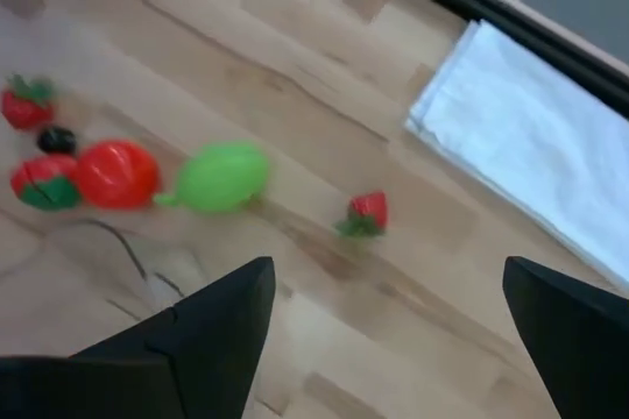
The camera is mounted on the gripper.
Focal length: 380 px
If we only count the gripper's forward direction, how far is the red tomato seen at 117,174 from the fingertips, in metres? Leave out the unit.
0.168
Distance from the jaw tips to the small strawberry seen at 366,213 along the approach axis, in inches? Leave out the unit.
6.5
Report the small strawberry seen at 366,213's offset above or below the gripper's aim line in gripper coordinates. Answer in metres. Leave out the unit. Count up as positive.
-0.045
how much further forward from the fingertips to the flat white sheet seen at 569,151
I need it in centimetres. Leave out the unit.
21.3
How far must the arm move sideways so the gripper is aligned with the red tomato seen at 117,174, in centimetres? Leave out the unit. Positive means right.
-18.9
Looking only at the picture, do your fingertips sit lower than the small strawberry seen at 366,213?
yes
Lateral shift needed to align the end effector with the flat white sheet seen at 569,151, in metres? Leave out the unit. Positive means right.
+0.159
